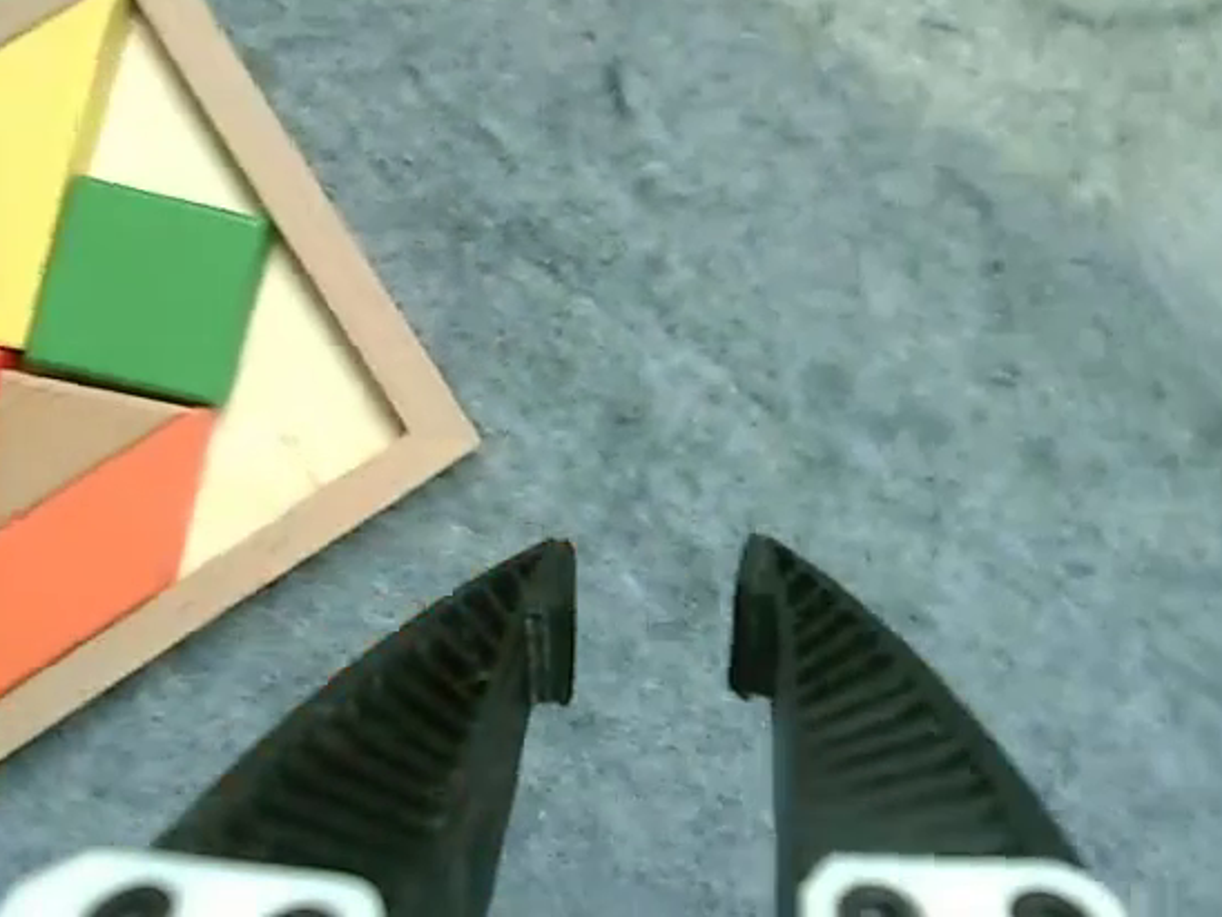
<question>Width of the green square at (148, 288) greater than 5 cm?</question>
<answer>Nope</answer>
